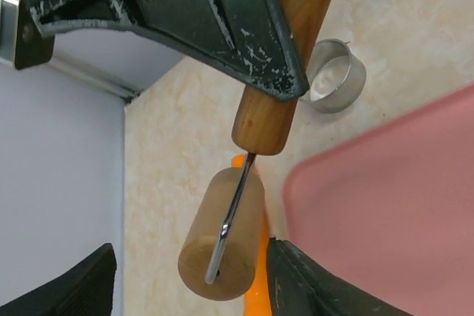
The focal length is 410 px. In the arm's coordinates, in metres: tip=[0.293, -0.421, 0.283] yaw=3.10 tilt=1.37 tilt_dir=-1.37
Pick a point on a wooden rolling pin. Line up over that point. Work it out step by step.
Wooden rolling pin: pixel (255, 137)
Where the gripper would land: (458, 308)
Error right in the picture ≈ -0.003 m
Error up in the picture ≈ 0.066 m
Picture right, in the arm's axes = (cos(yaw), sin(yaw)) = (cos(3.10), sin(3.10)) = (-0.999, 0.042)
Picture up, in the arm's axes = (-sin(yaw), cos(yaw)) = (-0.042, -0.999)
Move = error right * picture right + error up * picture up = -0.003 * (-0.999, 0.042) + 0.066 * (-0.042, -0.999) = (0.000, -0.066) m
Goal = tip + move = (0.293, -0.421) + (0.000, -0.066) = (0.293, -0.487) m
Length of the move = sqrt(0.000^2 + (-0.066)^2) = 0.066 m
Already lined up (within 0.02 m)? 0.066 >= 0.02, so no
